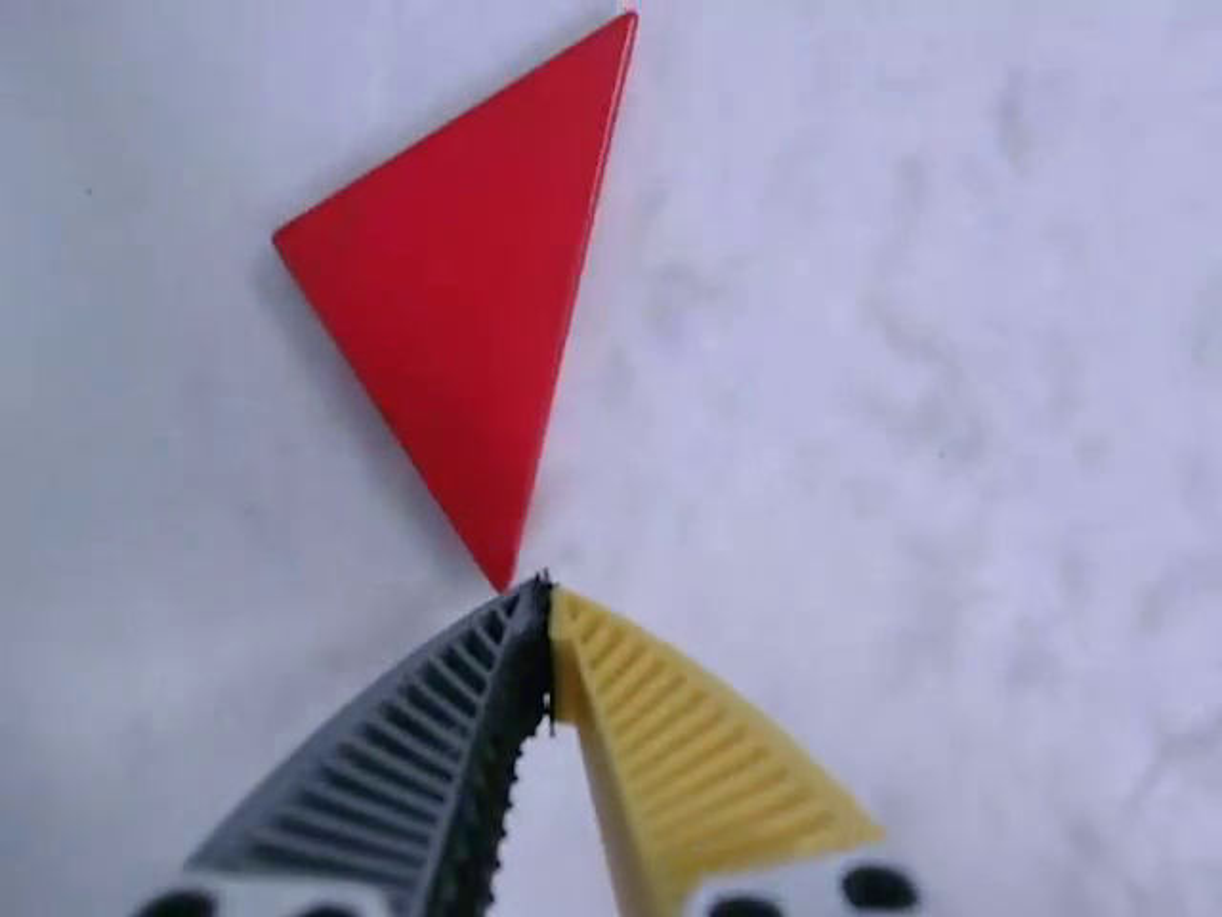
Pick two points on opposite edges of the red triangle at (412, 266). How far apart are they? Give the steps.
Physical size ~ 5.0 cm
Edge pixels: (274, 235), (575, 303)
Size in the image = sqrt((575 - 274)**2 + (303 - 235)**2) = 309 px
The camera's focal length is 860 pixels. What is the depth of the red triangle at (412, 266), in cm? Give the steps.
Distance = focal length * physical size / size in the image = 860 * 5.0 / 309 = 13.9 cm
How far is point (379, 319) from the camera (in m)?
0.14
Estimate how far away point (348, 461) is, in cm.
14.5
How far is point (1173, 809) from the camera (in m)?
0.14
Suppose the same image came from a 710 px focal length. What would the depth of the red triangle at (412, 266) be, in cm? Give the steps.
Distance = focal length * physical size / size in the image = 710 * 5.0 / 309 = 11.5 cm
